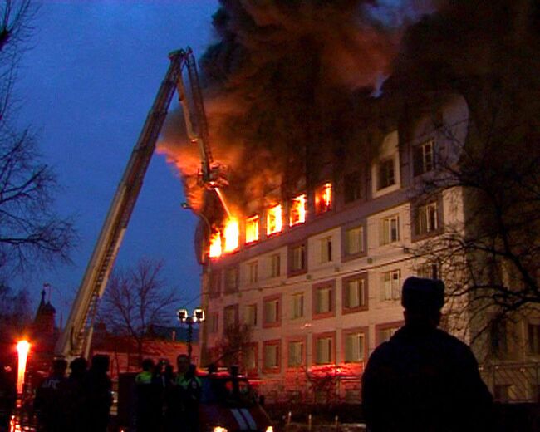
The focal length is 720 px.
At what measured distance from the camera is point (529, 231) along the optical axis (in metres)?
16.3

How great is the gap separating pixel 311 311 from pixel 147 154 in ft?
40.9

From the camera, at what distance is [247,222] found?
147ft

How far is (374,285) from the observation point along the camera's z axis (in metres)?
32.2

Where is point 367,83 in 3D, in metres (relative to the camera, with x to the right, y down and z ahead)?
(4.95, -6.72, 36.69)

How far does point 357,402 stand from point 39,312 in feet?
119

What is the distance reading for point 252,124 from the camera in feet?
130

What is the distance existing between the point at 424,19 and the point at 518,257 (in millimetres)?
18515

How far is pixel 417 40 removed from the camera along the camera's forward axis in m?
31.6

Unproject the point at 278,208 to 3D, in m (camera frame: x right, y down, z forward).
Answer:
(0.51, -0.41, 41.97)

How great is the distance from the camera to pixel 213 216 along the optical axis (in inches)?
1825

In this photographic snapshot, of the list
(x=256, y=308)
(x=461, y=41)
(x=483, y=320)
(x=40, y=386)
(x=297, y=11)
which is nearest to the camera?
(x=40, y=386)

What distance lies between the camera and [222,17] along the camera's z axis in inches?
1564

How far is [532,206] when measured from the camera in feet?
58.9

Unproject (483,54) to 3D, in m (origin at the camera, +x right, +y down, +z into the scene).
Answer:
(8.45, -6.38, 28.55)

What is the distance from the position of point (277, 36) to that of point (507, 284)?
70.7 feet

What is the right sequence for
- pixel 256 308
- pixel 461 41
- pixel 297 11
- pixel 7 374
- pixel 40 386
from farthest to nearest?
pixel 256 308, pixel 297 11, pixel 461 41, pixel 7 374, pixel 40 386

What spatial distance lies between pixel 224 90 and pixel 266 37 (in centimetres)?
377

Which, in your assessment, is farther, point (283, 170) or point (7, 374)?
point (283, 170)

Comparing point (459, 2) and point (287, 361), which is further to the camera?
point (287, 361)

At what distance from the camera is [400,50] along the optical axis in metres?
32.9

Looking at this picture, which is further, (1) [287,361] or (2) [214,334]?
(2) [214,334]

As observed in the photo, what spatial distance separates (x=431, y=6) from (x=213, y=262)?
22232mm
